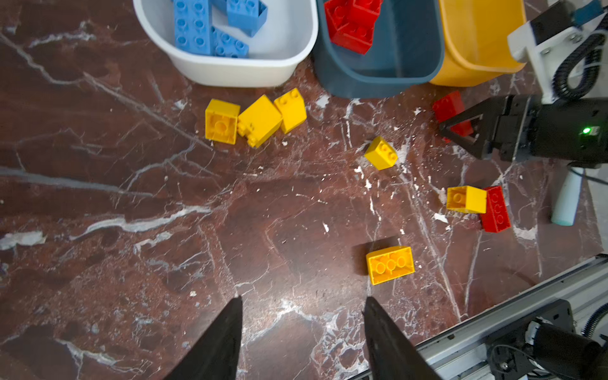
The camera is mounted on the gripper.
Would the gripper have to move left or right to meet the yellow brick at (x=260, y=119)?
left

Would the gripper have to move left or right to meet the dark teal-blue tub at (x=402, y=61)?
right

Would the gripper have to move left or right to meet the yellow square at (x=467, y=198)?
right

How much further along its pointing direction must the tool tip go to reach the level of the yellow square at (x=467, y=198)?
approximately 0.203 meters

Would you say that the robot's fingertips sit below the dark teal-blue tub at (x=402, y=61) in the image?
yes

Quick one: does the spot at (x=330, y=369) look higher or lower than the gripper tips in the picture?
lower

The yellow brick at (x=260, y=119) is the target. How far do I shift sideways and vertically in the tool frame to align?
left: 0.045 meters, then up: 0.047 meters

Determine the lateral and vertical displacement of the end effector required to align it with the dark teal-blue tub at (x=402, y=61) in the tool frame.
right: 0.150 meters, then up: 0.104 meters

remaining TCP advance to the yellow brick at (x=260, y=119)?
approximately 0.175 meters

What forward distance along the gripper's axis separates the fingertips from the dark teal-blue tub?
approximately 0.302 meters

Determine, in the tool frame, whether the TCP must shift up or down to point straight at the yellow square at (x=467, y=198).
down

